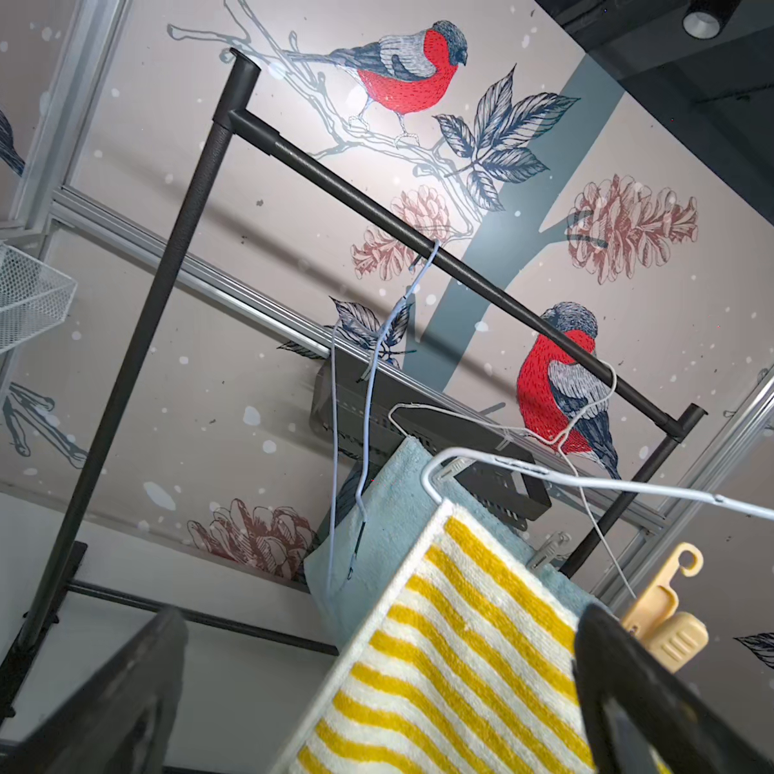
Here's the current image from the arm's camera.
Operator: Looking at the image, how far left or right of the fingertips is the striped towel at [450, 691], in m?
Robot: Probably 0.034 metres to the right.
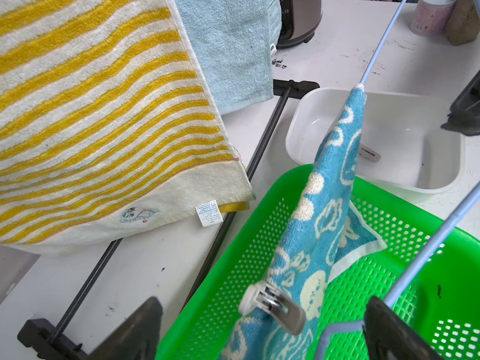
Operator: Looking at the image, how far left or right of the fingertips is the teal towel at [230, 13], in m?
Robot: Probably 0.044 metres to the left.
